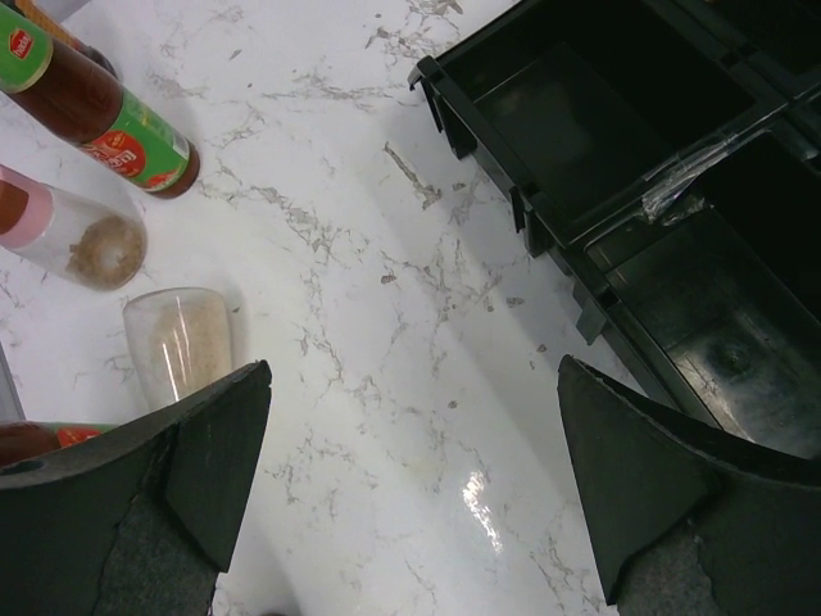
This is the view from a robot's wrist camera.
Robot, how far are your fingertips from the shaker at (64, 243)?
0.309 meters away.
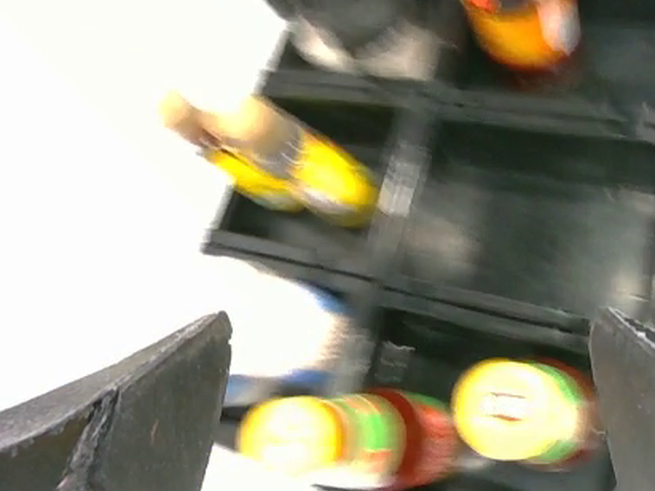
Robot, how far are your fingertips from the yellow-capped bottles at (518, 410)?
0.085 meters away.
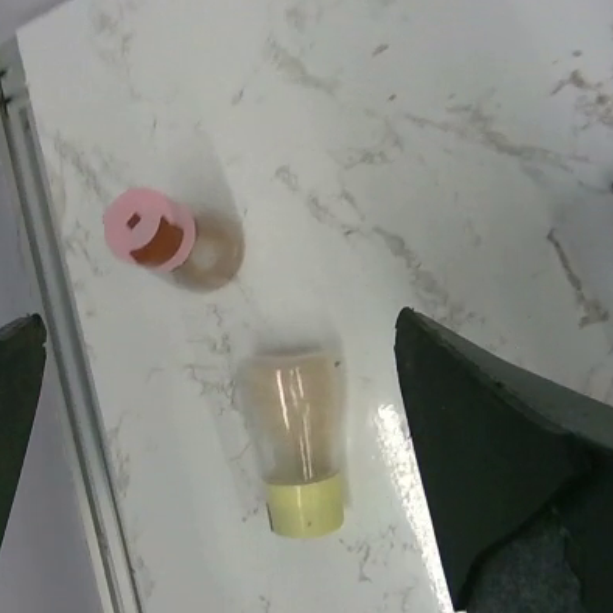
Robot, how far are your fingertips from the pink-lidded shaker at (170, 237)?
0.216 meters away.
